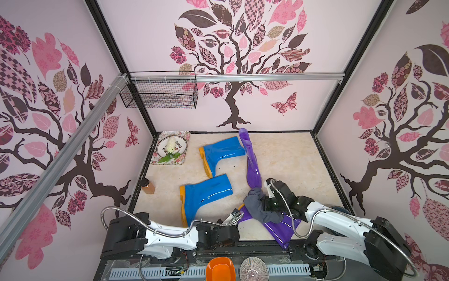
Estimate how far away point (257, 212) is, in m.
0.763
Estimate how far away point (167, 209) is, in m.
0.875
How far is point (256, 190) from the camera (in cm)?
86.0
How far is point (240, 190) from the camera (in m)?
0.952
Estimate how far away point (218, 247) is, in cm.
61.0
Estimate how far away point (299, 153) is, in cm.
112.0
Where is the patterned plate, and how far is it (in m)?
(180, 145), 1.143 m
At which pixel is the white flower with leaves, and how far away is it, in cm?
(171, 142), 110.8 cm
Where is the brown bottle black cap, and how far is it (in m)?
(148, 187), 0.876 m
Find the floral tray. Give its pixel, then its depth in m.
(157, 157), 1.086 m
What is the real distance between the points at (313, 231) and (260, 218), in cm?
22.2
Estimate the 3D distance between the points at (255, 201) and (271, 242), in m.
0.202
